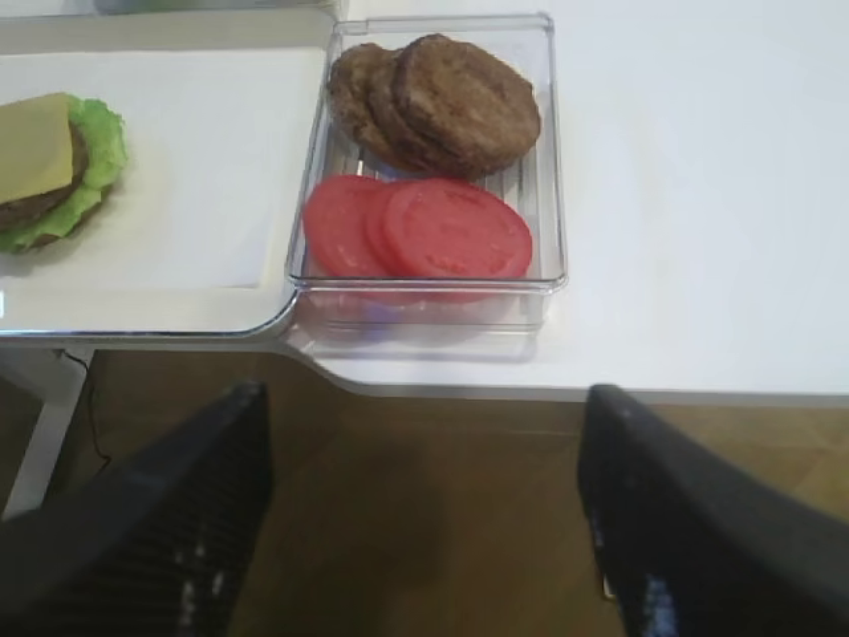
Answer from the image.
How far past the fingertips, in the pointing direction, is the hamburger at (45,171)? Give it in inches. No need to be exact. ~10 in
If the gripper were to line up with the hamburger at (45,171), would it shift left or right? Left
